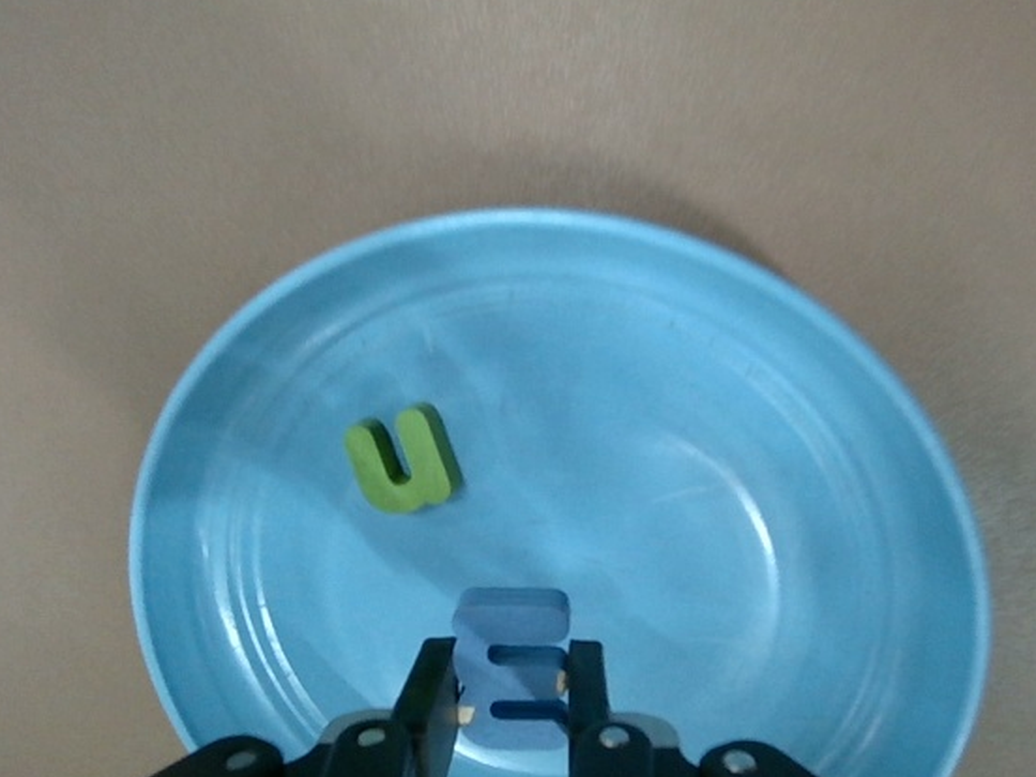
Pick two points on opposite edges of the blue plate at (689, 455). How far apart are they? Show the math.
True span ≈ 18.1 cm
Edge pixels: (149, 451), (980, 550)
Span in pixels = √((980 - 149)² + (550 - 451)²) = 837 px
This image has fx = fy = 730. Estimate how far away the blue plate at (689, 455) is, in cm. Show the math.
Depth = focal length · true span / span in pixels = 730 · 18.1 / 837 = 15.8 cm
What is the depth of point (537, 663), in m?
0.151
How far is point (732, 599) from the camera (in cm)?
18.2
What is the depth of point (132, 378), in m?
0.189
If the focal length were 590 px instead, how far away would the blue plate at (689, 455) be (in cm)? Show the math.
Depth = focal length · true span / span in pixels = 590 · 18.1 / 837 = 12.8 cm
